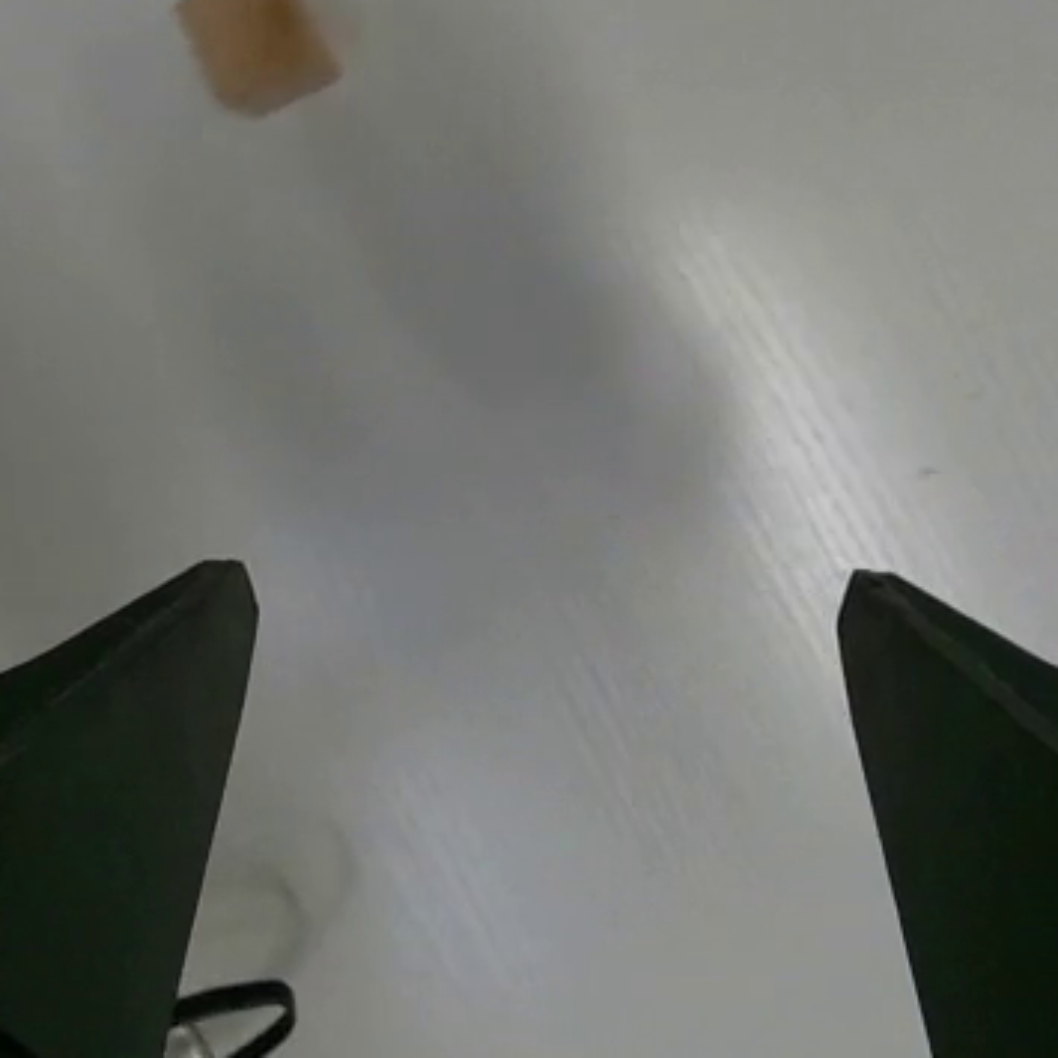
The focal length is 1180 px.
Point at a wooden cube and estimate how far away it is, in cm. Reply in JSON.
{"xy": [254, 31], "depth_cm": 31.4}
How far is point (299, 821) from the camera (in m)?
0.365
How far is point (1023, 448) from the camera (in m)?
0.343
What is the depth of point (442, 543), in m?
0.354
